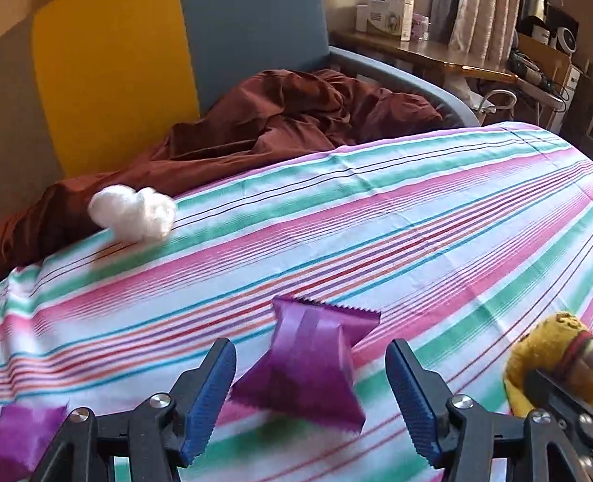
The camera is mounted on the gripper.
farther object (the spot at pixel x=180, y=144 | the spot at pixel x=421, y=238) ... spot at pixel x=180, y=144
estimated 3D distance, the spot at pixel x=268, y=210 to the spot at pixel x=514, y=353 (inches) ... 7.4
the spot at pixel x=395, y=276 or the spot at pixel x=268, y=210 in front ... spot at pixel x=395, y=276
